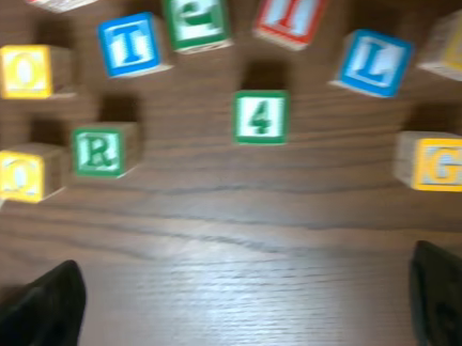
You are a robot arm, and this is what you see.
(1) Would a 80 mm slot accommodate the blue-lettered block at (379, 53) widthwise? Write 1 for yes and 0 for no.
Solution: 1
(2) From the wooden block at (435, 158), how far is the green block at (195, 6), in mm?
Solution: Taking depth into account, the wooden block at (435, 158) and the green block at (195, 6) are 157 mm apart.
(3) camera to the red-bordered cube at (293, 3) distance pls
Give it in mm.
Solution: Looking through the camera, the red-bordered cube at (293, 3) is about 183 mm away.
